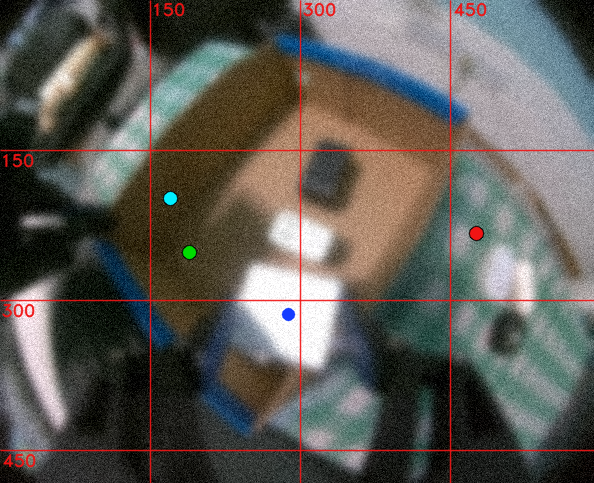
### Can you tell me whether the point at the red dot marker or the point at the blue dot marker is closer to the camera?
The point at the blue dot marker.

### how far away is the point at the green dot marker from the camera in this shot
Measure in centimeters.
26.8 cm.

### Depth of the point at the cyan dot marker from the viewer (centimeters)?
23.4 cm.

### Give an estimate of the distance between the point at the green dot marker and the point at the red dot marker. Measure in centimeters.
34.9 cm.

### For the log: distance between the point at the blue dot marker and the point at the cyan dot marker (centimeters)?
20.7 cm.

